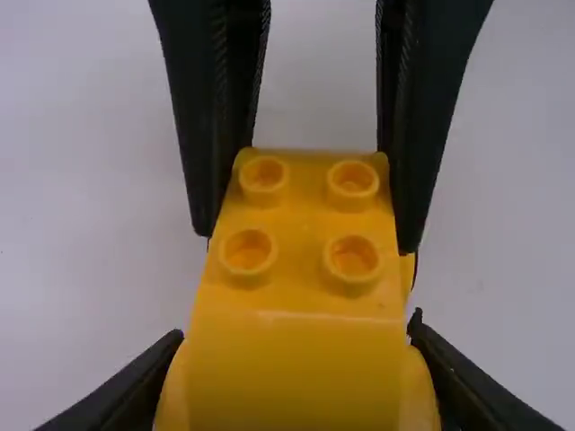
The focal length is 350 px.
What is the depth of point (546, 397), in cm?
9.7
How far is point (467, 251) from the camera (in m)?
0.125
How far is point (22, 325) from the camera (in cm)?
11.3
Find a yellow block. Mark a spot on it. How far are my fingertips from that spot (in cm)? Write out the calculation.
Where the fingertips would meet: at (297, 346), depth ≈ 9.5 cm
Yellow block: at (294, 345), depth ≈ 5.2 cm
Ahead = object depth - fingertip depth = 5.2 - 9.5 = -4.3 cm
Right of the fingertips ≈ -0.1 cm
Down from the fingertips ≈ -1.6 cm
Total distance = √(ahead² + right² + down²) = √((-4.3)² + (-0.1)² + (-1.6)²) = 4.6 cm
